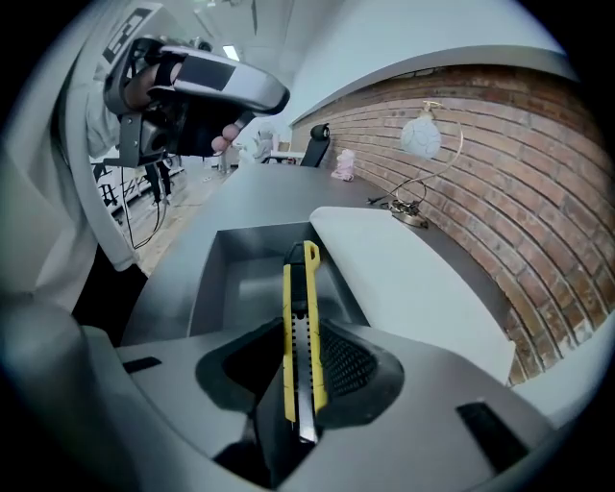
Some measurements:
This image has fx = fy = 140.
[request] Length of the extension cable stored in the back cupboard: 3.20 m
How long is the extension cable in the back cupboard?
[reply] 3.20 m
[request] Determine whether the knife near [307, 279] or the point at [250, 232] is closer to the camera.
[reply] the knife near [307, 279]
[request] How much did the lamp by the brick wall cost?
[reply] I can't tell the lamp's price from this photo.
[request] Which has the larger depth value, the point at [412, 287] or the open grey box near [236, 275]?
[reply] the open grey box near [236, 275]
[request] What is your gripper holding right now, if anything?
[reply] My gripper is holding a yellow-and-black utility knife.
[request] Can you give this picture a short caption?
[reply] Gripper and box cutter above a grey tray
